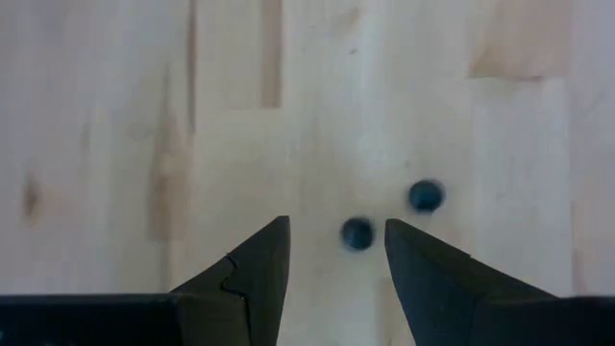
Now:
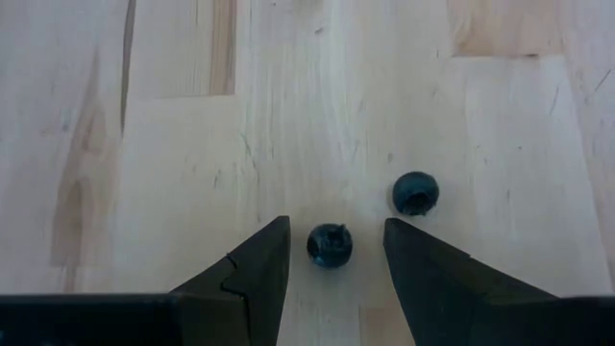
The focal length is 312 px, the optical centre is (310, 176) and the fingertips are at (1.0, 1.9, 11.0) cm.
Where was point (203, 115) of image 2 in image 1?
[257, 125]
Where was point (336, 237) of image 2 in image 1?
[365, 225]
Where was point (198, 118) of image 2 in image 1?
[253, 127]
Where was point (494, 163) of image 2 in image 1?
[492, 171]
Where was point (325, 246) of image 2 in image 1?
[356, 231]
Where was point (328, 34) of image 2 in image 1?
[360, 54]
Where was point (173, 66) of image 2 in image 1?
[231, 82]
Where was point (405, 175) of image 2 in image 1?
[419, 182]
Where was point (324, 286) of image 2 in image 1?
[351, 266]
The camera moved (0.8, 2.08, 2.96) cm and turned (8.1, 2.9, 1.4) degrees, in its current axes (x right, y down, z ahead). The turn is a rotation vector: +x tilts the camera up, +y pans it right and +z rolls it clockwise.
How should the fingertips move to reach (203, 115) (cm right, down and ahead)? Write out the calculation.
Match in image 1: (257, 125)
Lens distortion: small
Without the rotation = (257, 125) rotated by (-8.1, -2.9, -1.4) degrees = (241, 171)
Parallax in y = 171 - 115 = 56 px
Pixels from centre = 171 - 176 = -5 px
Depth = (focal length × move down - pixels from centre × move ahead) / parallax = (312 × 2.08 - (-5) × 2.96) / 56 = (648.96 - (-14.8)) / 56 = 663.76 / 56 = 11.9 cm
Right of the camera = (x - centre x) × depth / focal length = (203 - 310) × 11.9 / 312 = -4.1 cm
Down from the camera = (y - centre y) × depth / focal length = (115 - 176) × 11.9 / 312 = -2.3 cm
Offset = (right, down, depth) - fingertips = (-4.1, -2.3, 11.9) - (1.0, 1.9, 11.0) = (-5.1, -4.2, 0.9) cm
If I closed now, would that point be between the fingertips? no
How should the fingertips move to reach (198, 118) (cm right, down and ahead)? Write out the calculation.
Match in image 1: (253, 127)
Lens distortion: small
Without the rotation = (253, 127) rotated by (-8.1, -2.9, -1.4) degrees = (237, 173)
Parallax in y = 173 - 118 = 55 px
Pixels from centre = 173 - 176 = -3 px
Depth = (focal length × move down - pixels from centre × move ahead) / parallax = (312 × 2.08 - (-3) × 2.96) / 55 = (648.96 - (-8.88)) / 55 = 657.84 / 55 = 12.0 cm
Right of the camera = (x - centre x) × depth / focal length = (198 - 310) × 12.0 / 312 = -4.3 cm
Down from the camera = (y - centre y) × depth / focal length = (118 - 176) × 12.0 / 312 = -2.2 cm
Offset = (right, down, depth) - fingertips = (-4.3, -2.2, 12.0) - (1.0, 1.9, 11.0) = (-5.3, -4.1, 1.0) cm
If I closed now, would that point be between the fingertips? no
